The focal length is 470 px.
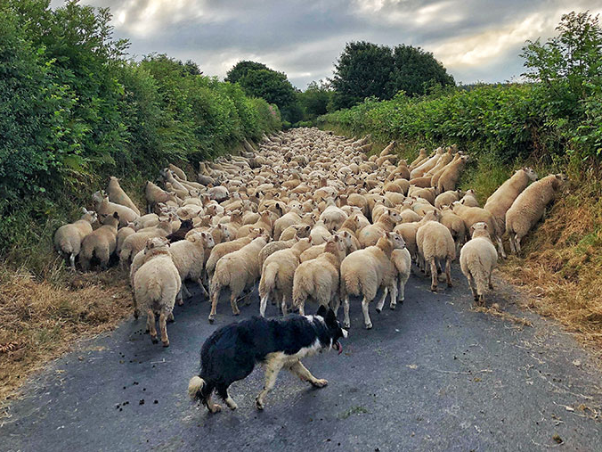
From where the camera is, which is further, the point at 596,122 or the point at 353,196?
the point at 353,196

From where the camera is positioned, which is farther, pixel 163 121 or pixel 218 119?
pixel 218 119

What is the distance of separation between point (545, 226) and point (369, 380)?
19.1 ft

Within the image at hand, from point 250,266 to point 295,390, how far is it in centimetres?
318

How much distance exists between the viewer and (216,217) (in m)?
11.1

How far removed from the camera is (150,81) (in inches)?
637

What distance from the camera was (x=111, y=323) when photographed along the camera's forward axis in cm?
723

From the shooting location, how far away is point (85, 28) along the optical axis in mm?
12206

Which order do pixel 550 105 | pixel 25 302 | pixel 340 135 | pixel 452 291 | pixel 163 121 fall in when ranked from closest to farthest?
pixel 25 302, pixel 452 291, pixel 550 105, pixel 163 121, pixel 340 135

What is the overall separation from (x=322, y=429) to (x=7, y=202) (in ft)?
22.8

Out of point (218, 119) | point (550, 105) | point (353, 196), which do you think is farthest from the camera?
point (218, 119)

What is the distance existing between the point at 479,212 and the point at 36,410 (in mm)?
8231

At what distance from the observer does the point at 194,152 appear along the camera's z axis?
66.7ft

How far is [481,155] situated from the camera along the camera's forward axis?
13.8 metres

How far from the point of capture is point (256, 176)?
19.8 m

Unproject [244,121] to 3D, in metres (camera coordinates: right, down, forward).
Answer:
(-4.32, -7.93, 35.47)

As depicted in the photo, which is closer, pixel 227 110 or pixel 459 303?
pixel 459 303

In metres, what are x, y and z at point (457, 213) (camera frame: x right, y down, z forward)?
(3.35, -0.27, 10.10)

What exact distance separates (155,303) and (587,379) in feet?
17.8

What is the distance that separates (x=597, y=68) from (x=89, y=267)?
10842mm

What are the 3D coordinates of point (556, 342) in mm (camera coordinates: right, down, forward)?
(3232, 1479, 6003)

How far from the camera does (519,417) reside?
4.48 metres

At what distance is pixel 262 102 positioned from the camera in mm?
53441
